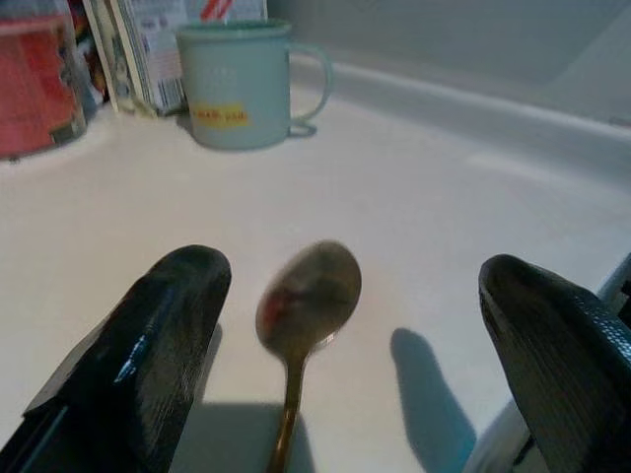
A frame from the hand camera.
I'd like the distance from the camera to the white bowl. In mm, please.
white bowl not visible
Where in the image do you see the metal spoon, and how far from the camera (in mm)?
column 307, row 292, 168 millimetres
